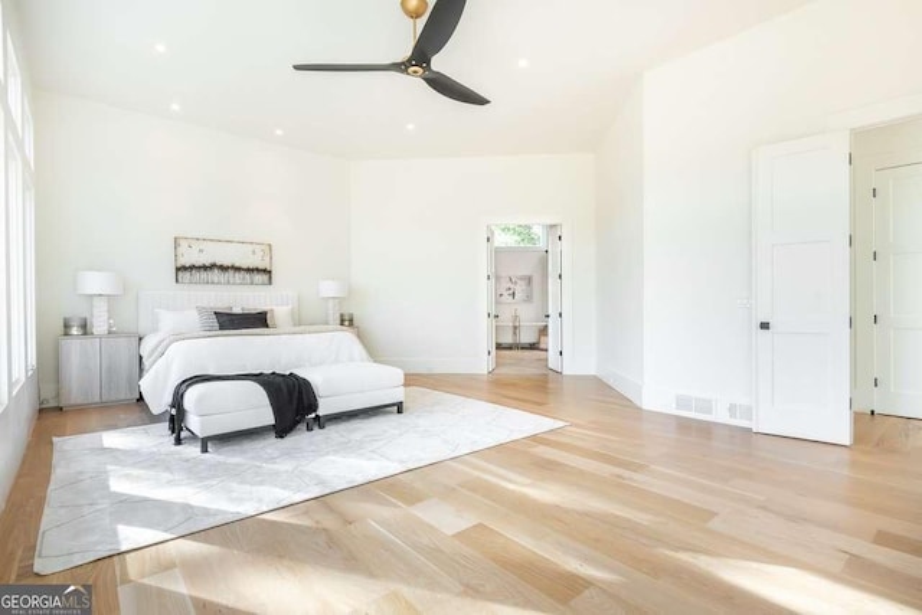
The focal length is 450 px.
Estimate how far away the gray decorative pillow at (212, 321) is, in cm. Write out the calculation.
Edge pixels: (195, 310), (231, 310)
Real size ≈ 41.5 cm
Size in the image = 231 - 195 = 36 px
Depth = focal length * real size / size in the image = 450 * 41.5 / 36 = 518.8 cm
